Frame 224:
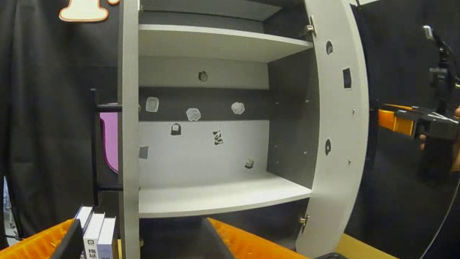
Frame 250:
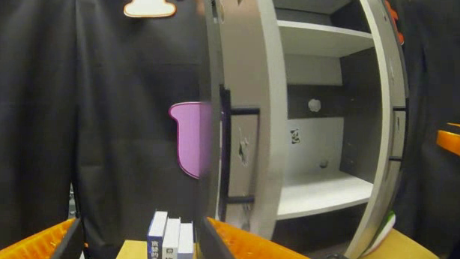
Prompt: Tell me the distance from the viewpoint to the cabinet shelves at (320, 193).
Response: about 0.605 meters

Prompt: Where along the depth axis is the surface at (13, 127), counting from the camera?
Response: about 0.327 meters

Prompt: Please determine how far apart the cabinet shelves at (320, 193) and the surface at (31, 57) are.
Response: about 0.819 meters

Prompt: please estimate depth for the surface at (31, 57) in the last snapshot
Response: about 0.372 meters

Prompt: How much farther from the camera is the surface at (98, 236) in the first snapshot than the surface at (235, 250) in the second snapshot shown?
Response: 0.331 meters

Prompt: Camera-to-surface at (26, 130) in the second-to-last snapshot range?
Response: about 0.547 meters

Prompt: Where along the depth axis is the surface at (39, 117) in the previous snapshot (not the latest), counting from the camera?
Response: about 0.580 meters

